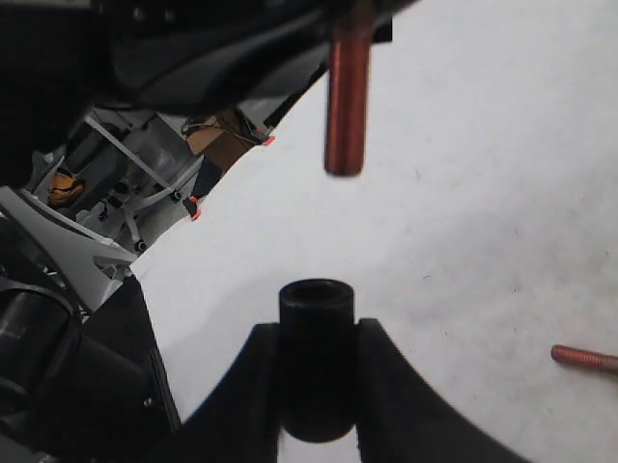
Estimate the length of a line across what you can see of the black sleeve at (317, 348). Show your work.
Physical size ≈ 3.6 cm
Opposite edges: (314, 278), (322, 441)
Apparent size = √((322 − 314)² + (441 − 278)²) = 163 px
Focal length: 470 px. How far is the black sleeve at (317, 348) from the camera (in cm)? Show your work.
Distance = focal length × physical size ÷ apparent size = 470 × 3.6 ÷ 163 = 10.4 cm
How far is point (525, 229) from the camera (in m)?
0.323
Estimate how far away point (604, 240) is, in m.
0.286
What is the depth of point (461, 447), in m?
0.068
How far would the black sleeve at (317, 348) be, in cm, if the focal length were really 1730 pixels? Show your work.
Distance = focal length × physical size ÷ apparent size = 1730 × 3.6 ÷ 163 = 38.2 cm
